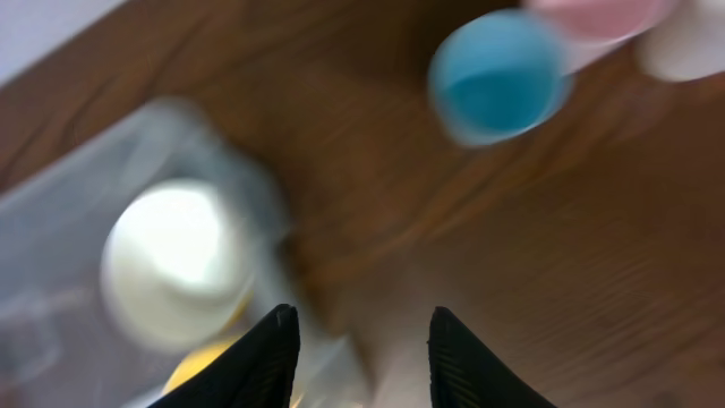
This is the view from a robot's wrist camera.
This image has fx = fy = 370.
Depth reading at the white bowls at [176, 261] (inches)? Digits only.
12.6
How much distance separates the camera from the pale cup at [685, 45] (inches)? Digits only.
9.6
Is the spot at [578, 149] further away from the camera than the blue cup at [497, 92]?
Yes.
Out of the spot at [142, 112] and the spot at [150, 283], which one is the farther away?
spot at [142, 112]
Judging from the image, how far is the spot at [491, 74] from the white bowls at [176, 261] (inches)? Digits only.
11.6
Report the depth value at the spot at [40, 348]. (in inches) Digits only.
14.6
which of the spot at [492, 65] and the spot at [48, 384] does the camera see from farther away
spot at [48, 384]
